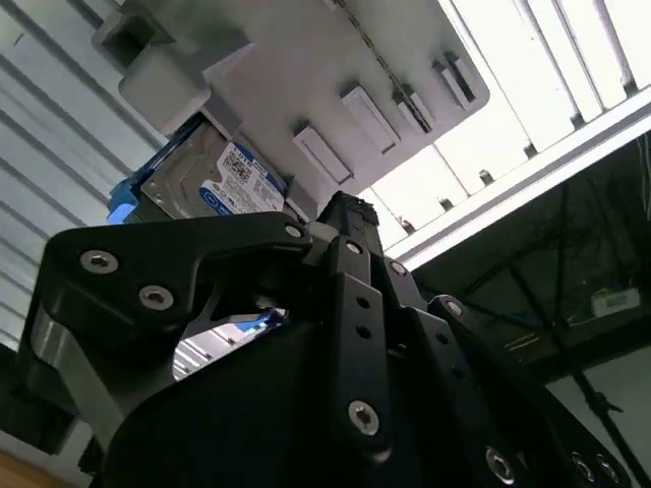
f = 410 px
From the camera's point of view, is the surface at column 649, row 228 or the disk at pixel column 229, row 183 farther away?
The surface at column 649, row 228.
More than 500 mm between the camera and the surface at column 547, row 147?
No.
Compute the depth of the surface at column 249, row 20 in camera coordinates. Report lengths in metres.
0.276 m.
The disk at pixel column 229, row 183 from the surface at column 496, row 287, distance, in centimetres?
132.9 cm.
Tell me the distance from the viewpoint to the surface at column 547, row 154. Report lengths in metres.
0.331 m.
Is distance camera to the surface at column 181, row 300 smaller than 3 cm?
No.
